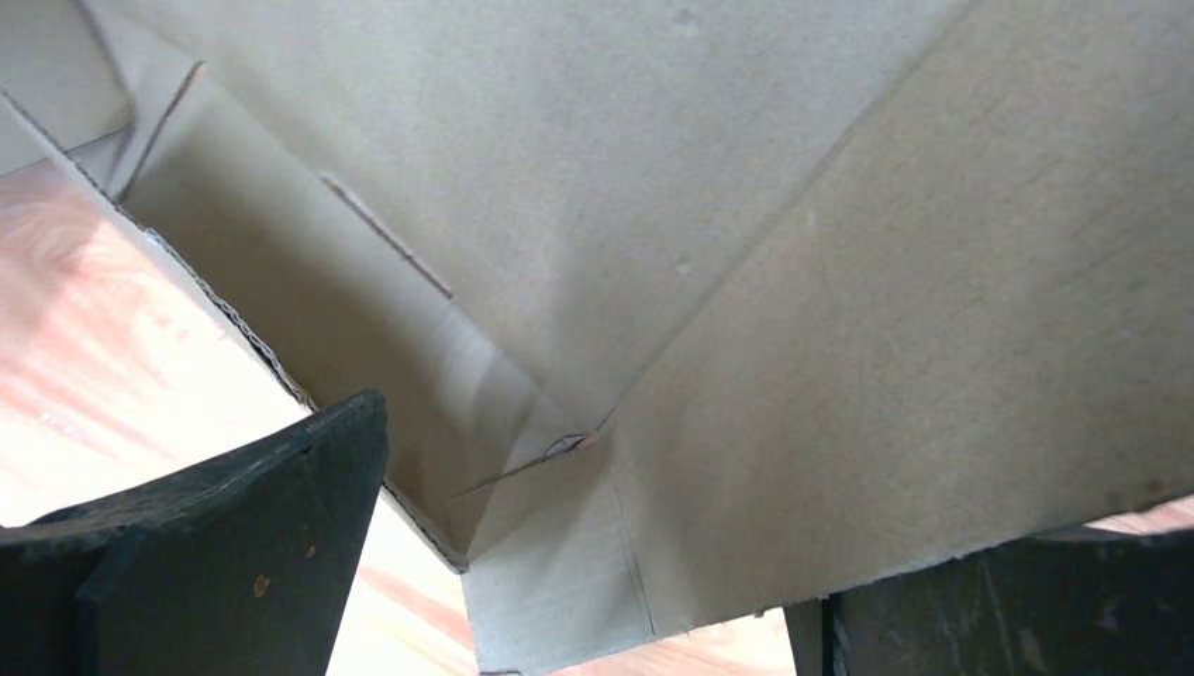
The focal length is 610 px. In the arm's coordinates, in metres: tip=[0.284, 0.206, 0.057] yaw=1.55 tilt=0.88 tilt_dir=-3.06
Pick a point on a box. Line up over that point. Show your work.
Box: at (620, 189)
Spot straight below the gripper: (588, 392)
Offset right in the image ≈ 0.011 m
Offset up in the image ≈ 0.061 m
Image right, in the arm's axes = (cos(yaw), sin(yaw)) = (cos(1.55), sin(1.55)) = (0.021, 1.000)
Image up, in the arm's axes = (-sin(yaw), cos(yaw)) = (-1.000, 0.021)
Move = offset right × image right + offset up × image up = 0.011 × (0.021, 1.000) + 0.061 × (-1.000, 0.021) = (-0.061, 0.012) m
Target = tip + move = (0.284, 0.206) + (-0.061, 0.012) = (0.223, 0.218) m
Length of the move = √((-0.061)² + 0.012²) = 0.062 m
Lined up already (within 0.02 m)? 0.062 ≥ 0.02, so no
